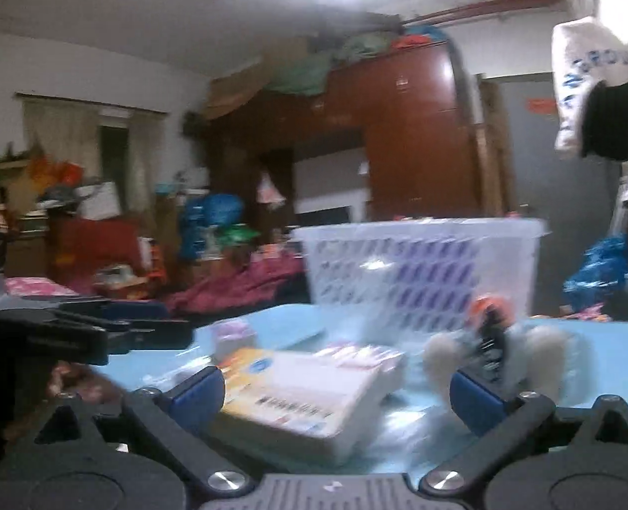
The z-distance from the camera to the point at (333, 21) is 292 centimeters.
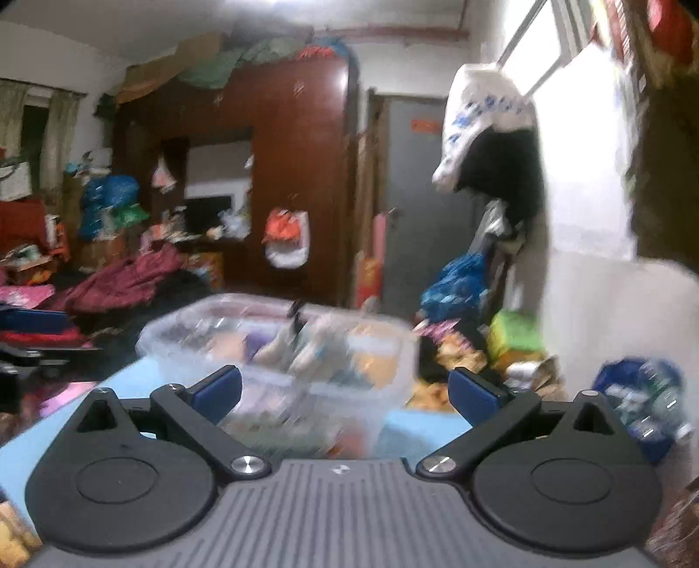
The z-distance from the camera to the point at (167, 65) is 237 centimeters.
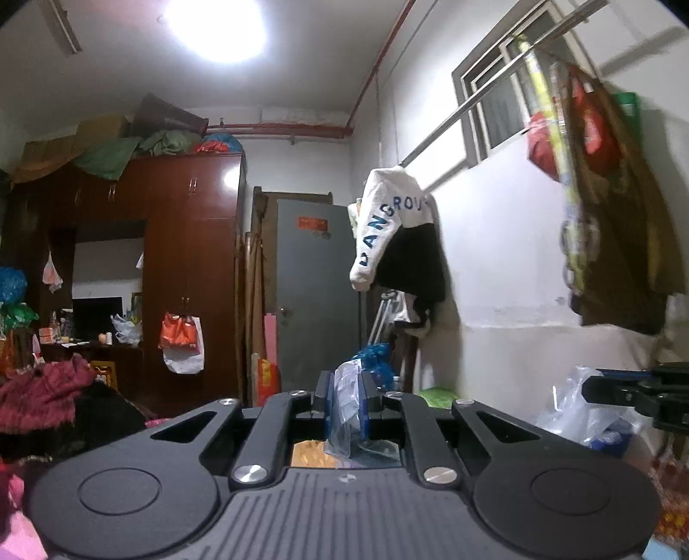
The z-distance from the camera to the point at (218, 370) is 227 centimeters.
